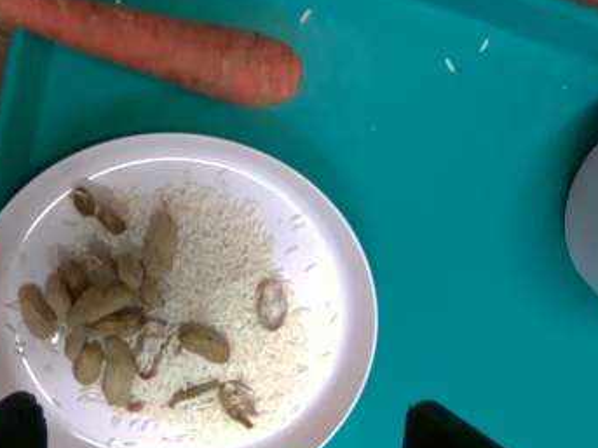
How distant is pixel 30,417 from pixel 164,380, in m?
I get 0.185 m.
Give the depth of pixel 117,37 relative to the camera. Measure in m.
Close to 0.205 m.
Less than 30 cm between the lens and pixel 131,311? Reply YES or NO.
YES.
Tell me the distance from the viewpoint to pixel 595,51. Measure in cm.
It's 26.8 cm away.
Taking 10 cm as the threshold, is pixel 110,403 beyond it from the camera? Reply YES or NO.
YES.
